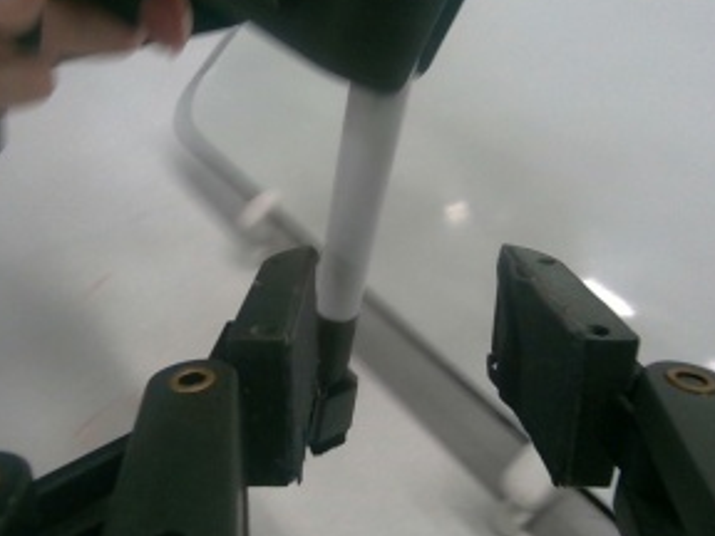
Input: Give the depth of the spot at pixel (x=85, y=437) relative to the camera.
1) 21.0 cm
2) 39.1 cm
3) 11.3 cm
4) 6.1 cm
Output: 1) 21.0 cm
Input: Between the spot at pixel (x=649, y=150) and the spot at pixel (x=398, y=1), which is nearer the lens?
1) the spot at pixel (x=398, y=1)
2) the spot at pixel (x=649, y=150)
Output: 1) the spot at pixel (x=398, y=1)
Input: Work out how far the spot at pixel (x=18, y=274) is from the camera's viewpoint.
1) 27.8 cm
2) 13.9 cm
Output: 1) 27.8 cm
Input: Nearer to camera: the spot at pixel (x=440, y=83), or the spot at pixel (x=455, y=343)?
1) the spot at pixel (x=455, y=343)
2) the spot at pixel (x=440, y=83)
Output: 1) the spot at pixel (x=455, y=343)
